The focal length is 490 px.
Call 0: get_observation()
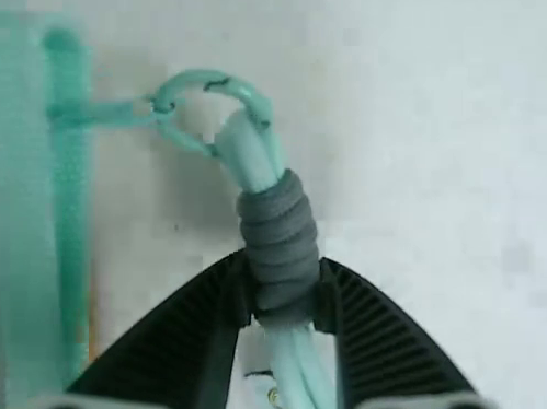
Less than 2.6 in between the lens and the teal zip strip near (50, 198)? No
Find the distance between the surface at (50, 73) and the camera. Approx. 5.1 in
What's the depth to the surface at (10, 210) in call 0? Approx. 5.1 in
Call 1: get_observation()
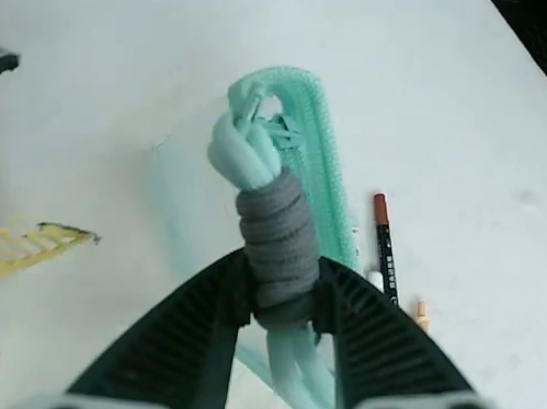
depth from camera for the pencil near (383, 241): Approx. 14.9 in
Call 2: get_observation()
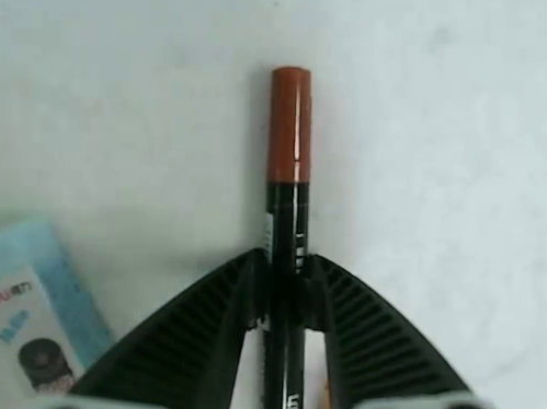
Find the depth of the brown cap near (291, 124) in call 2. Approx. 4.9 in
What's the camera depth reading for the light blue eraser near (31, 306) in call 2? Approx. 4.7 in
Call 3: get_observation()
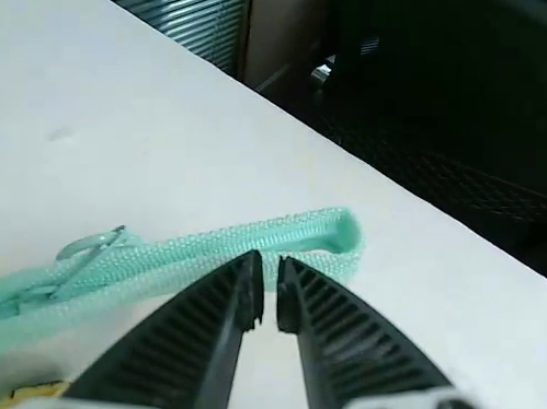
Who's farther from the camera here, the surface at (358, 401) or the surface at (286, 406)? The surface at (286, 406)
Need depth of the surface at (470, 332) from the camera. Approx. 16.3 in
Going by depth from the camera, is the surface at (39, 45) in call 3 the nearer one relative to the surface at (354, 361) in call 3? No
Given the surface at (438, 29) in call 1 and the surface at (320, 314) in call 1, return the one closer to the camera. The surface at (320, 314) in call 1
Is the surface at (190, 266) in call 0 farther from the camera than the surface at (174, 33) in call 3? No
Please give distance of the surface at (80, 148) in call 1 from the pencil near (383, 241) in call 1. Approx. 9.2 in
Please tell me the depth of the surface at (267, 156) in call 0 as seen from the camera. Approx. 4.7 in
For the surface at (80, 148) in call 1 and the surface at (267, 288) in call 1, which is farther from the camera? The surface at (80, 148) in call 1
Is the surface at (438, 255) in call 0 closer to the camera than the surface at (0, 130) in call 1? Yes
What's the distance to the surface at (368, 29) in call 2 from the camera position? Approx. 4.8 in
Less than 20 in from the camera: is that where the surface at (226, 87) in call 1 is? Yes
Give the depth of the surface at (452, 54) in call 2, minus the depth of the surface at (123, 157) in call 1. -9.4 in
